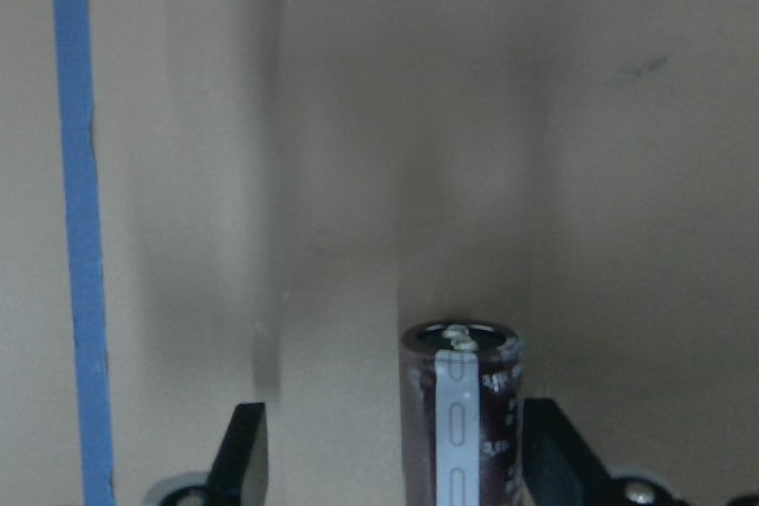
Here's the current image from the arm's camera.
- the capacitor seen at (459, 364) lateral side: Right.
